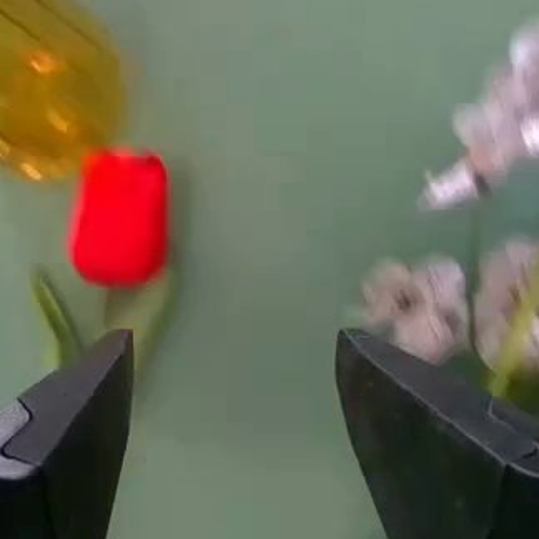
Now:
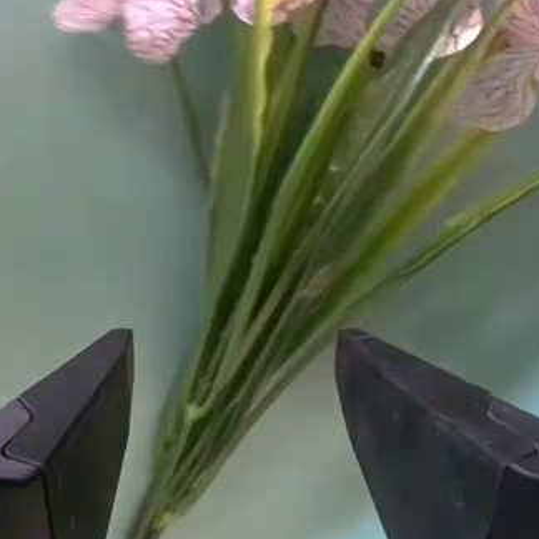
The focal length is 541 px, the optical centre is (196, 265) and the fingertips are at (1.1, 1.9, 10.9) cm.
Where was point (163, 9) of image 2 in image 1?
[427, 335]
